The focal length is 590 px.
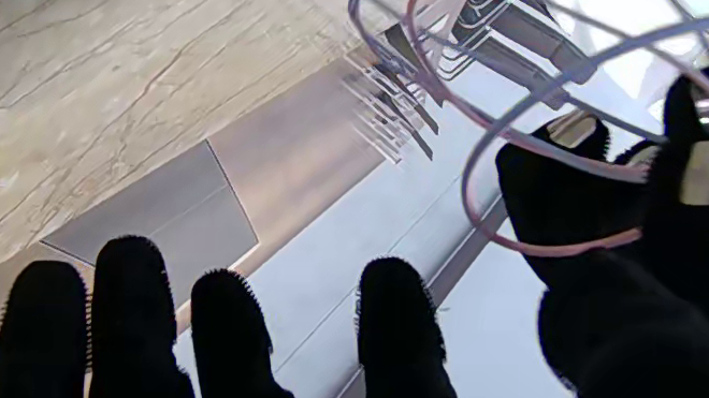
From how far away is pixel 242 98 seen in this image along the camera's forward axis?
568 mm

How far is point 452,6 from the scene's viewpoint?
1.118 m

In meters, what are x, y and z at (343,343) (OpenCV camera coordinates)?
(-0.014, 0.150, 0.609)

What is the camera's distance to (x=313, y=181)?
2.295ft

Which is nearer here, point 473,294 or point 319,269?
point 319,269

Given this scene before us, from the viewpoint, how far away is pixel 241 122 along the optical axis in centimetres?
67.6

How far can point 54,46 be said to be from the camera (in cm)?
27.4

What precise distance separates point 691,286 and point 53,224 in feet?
1.449

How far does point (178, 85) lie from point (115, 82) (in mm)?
84

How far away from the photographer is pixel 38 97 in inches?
11.64

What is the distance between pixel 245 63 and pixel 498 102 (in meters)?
0.712

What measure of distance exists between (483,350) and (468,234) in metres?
0.158

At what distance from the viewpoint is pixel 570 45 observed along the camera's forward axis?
49.29 inches

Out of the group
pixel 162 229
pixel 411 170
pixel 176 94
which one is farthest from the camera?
pixel 411 170

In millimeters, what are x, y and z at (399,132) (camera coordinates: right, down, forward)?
(59, -94, 847)

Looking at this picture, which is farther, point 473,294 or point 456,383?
point 473,294

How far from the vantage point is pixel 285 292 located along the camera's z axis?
1.973ft

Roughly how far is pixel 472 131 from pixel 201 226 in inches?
20.31

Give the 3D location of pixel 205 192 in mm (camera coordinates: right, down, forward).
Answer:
(-158, -7, 604)

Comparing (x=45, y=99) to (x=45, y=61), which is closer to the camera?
(x=45, y=61)

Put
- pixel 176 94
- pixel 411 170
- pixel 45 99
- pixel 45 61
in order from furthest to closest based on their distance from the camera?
pixel 411 170
pixel 176 94
pixel 45 99
pixel 45 61

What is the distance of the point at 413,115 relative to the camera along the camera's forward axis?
89.4 cm

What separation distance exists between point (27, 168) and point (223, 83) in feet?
0.649
